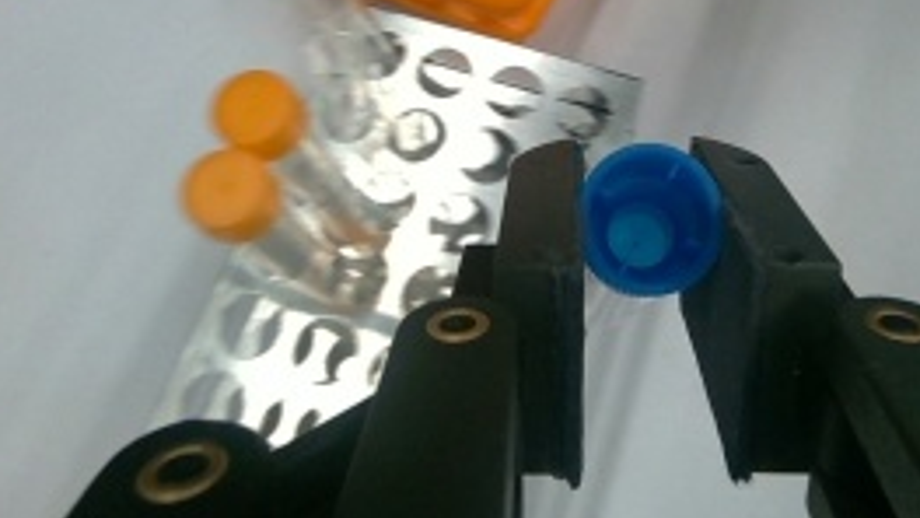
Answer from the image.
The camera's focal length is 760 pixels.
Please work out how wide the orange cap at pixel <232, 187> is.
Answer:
2.1 cm.
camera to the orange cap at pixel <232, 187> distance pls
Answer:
17.5 cm.
